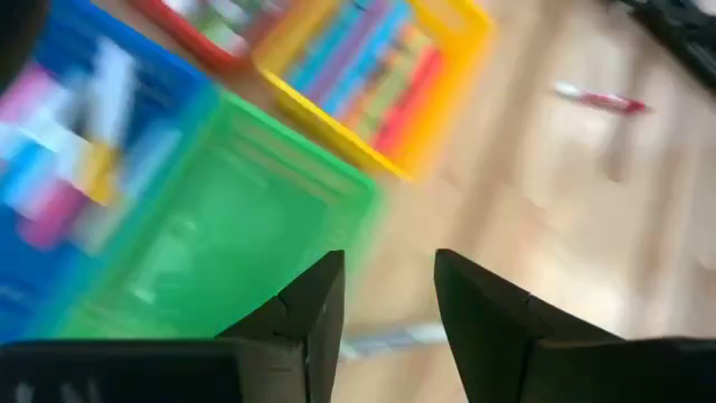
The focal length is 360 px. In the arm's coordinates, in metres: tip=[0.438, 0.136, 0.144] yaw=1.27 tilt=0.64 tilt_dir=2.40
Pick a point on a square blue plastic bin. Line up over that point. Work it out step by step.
Square blue plastic bin: pixel (46, 278)
Going straight down, the gripper lands at: (308, 278)
Offset right in the picture ≈ -0.141 m
Offset up in the picture ≈ -0.001 m
Picture right, in the arm's axes = (cos(yaw), sin(yaw)) = (cos(1.27), sin(1.27)) = (0.296, 0.955)
Picture up, in the arm's axes = (-sin(yaw), cos(yaw)) = (-0.955, 0.296)
Move = offset right · picture right + offset up · picture up = -0.141 · (0.296, 0.955) + (-0.001) · (-0.955, 0.296) = (-0.041, -0.135) m
New position = tip + move = (0.438, 0.136) + (-0.041, -0.135) = (0.397, 0.001) m
Length of the move = √((-0.041)² + (-0.135)²) = 0.141 m
Lined up before moving (within 0.02 m)? 0.141 ≥ 0.02, so no
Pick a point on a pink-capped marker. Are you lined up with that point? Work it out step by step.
Pink-capped marker: pixel (612, 102)
Going straight down, the gripper lands at: (308, 278)
Offset right in the picture ≈ 0.335 m
Offset up in the picture ≈ 0.193 m
Picture right, in the arm's axes = (cos(yaw), sin(yaw)) = (cos(1.27), sin(1.27)) = (0.296, 0.955)
Picture up, in the arm's axes = (-sin(yaw), cos(yaw)) = (-0.955, 0.296)
Move = offset right · picture right + offset up · picture up = 0.335 · (0.296, 0.955) + 0.193 · (-0.955, 0.296) = (-0.085, 0.377) m
New position = tip + move = (0.438, 0.136) + (-0.085, 0.377) = (0.353, 0.513) m
Length of the move = √((-0.085)² + 0.377²) = 0.386 m
Lined up (within 0.02 m)? 0.386 ≥ 0.02, so no
